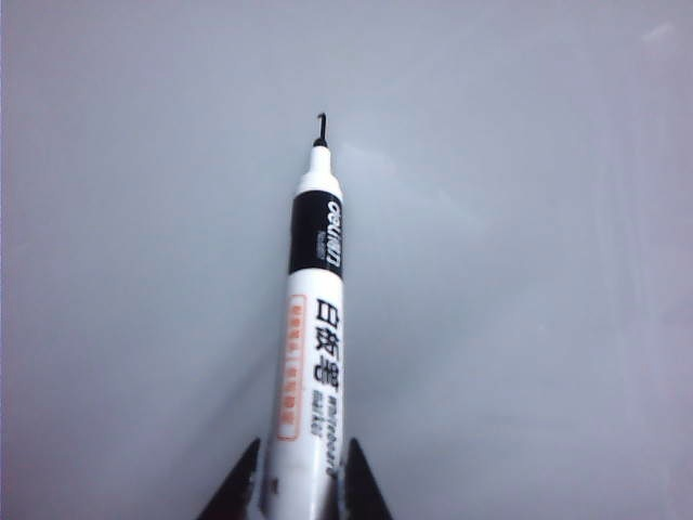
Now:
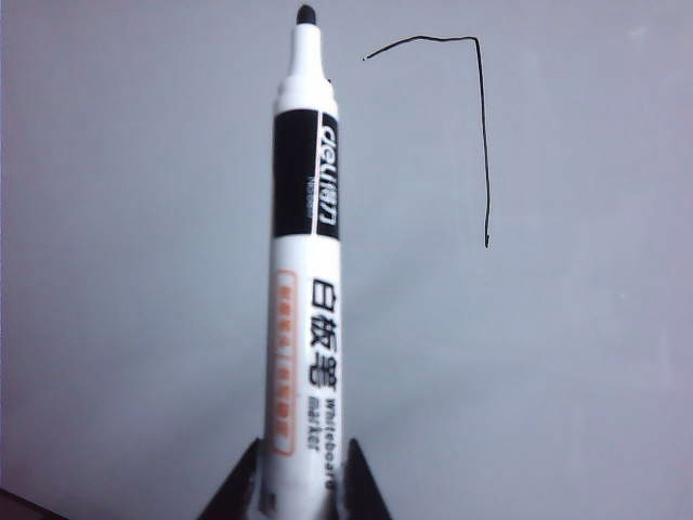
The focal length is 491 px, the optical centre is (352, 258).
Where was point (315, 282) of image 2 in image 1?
moved
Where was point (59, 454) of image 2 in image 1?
out of view
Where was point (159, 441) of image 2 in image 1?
out of view
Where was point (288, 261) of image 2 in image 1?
moved
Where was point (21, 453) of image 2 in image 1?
out of view
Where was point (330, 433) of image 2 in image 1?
on the gripper
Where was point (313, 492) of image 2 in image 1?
moved
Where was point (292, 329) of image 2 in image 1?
moved
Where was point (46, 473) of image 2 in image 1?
out of view
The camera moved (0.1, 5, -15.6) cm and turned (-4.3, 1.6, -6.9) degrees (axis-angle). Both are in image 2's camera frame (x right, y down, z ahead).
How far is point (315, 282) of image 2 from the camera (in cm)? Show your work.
Same point in image 1: it moved, so can't triangulate
Depth by eye ≈ 9.8 cm
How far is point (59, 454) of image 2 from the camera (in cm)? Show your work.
Same point in image 1: out of view, so can't triangulate
Depth by eye ≈ 70.2 cm
